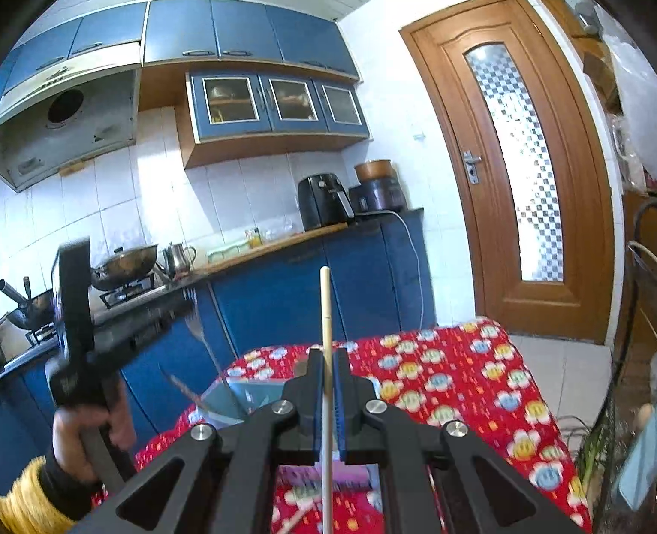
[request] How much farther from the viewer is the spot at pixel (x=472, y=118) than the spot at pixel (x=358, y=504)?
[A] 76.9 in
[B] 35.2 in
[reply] [B]
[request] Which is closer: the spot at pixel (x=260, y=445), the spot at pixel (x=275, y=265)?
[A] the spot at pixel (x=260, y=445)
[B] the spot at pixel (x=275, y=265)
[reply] [A]
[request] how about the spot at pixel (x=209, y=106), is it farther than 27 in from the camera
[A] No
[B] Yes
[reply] [B]
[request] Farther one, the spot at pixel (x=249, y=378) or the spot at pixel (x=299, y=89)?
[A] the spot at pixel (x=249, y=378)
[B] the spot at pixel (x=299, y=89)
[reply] [B]
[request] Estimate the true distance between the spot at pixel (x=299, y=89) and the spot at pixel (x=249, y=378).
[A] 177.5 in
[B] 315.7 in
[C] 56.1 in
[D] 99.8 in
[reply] [C]
